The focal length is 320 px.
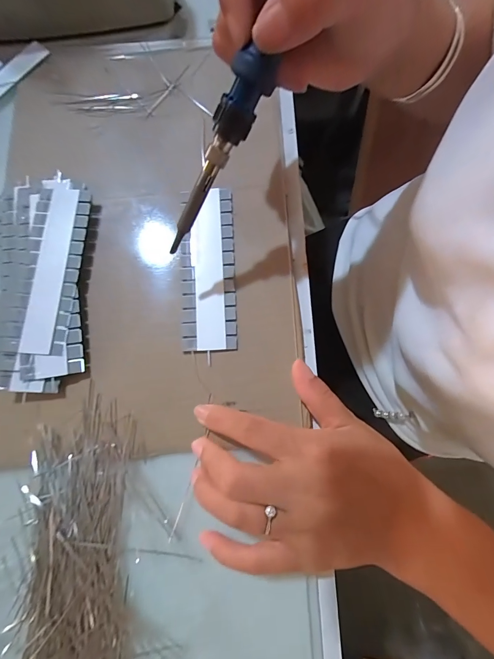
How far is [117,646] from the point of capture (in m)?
0.192

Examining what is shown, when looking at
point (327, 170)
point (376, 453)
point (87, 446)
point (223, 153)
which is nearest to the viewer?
point (223, 153)

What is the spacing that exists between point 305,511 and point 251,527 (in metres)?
0.031

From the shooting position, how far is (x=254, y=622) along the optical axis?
20.4cm

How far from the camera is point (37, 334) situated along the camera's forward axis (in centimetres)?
22.2

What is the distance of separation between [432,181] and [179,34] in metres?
0.259

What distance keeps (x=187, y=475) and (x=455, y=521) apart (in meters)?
0.164

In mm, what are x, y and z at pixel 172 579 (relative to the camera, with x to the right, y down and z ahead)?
(-47, 158, 203)

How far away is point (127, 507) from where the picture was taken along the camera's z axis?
20.9 cm

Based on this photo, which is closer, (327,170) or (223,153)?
(223,153)

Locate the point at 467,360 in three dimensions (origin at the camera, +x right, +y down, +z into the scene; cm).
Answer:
(13.9, 1.9, 20.3)

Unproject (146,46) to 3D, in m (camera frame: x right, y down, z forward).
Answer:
(-0.088, -0.249, 0.281)

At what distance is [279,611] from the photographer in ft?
0.682

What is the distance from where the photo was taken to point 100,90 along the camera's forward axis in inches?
10.65

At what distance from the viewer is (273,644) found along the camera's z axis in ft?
0.663

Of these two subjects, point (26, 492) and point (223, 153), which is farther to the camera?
point (26, 492)

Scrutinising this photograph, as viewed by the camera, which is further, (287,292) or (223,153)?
(287,292)

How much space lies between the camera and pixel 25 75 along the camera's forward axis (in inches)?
11.07

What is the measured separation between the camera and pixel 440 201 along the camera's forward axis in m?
0.219

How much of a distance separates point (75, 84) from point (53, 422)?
28.1 cm

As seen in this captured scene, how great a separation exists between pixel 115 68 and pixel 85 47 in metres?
0.043

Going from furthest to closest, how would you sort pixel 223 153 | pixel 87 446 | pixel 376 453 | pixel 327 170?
pixel 327 170 → pixel 87 446 → pixel 376 453 → pixel 223 153

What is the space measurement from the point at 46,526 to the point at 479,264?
12.17 inches
